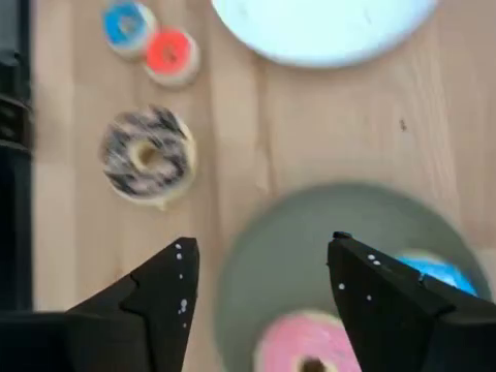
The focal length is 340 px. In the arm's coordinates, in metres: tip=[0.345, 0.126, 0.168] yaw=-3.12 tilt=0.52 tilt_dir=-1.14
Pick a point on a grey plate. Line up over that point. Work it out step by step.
Grey plate: pixel (312, 243)
Spot straight below the gripper: (289, 233)
Gap right in the image ≈ 0.018 m
Gap up in the image ≈ -0.008 m
Image right, in the arm's axes = (cos(yaw), sin(yaw)) = (cos(-3.12), sin(-3.12)) = (-1.000, -0.022)
Image up, in the arm's axes = (-sin(yaw), cos(yaw)) = (0.022, -1.000)
Move = gap right × image right + gap up × image up = 0.018 × (-1.000, -0.022) + (-0.008) × (0.022, -1.000) = (-0.018, 0.008) m
Goal = tip + move = (0.345, 0.126) + (-0.018, 0.008) = (0.327, 0.134) m
Distance to move = √((-0.018)² + 0.008²) = 0.01970 m
Lined up before the move (within 0.02 m)? 0.01970 < 0.02, so yes
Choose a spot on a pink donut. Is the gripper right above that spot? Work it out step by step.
Pink donut: pixel (300, 353)
Spot straight below the gripper: (289, 233)
Gap right in the image ≈ 0.008 m
Gap up in the image ≈ -0.084 m
Image right, in the arm's axes = (cos(yaw), sin(yaw)) = (cos(-3.12), sin(-3.12)) = (-1.000, -0.022)
Image up, in the arm's axes = (-sin(yaw), cos(yaw)) = (0.022, -1.000)
Move = gap right × image right + gap up × image up = 0.008 × (-1.000, -0.022) + (-0.084) × (0.022, -1.000) = (-0.010, 0.084) m
Goal = tip + move = (0.345, 0.126) + (-0.010, 0.084) = (0.335, 0.210) m
Distance to move = √((-0.010)² + 0.084²) = 0.085 m
Lined up (within 0.02 m)? 0.085 ≥ 0.02, so no
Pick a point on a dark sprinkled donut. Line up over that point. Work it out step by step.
Dark sprinkled donut: pixel (146, 155)
Spot straight below the gripper: (289, 233)
Gap right in the image ≈ -0.113 m
Gap up in the image ≈ 0.061 m
Image right, in the arm's axes = (cos(yaw), sin(yaw)) = (cos(-3.12), sin(-3.12)) = (-1.000, -0.022)
Image up, in the arm's axes = (-sin(yaw), cos(yaw)) = (0.022, -1.000)
Move = gap right × image right + gap up × image up = -0.113 × (-1.000, -0.022) + 0.061 × (0.022, -1.000) = (0.114, -0.059) m
Goal = tip + move = (0.345, 0.126) + (0.114, -0.059) = (0.459, 0.067) m
Distance to move = √(0.114² + (-0.059)²) = 0.128 m
Lined up before the move (within 0.02 m)? 0.128 ≥ 0.02, so no
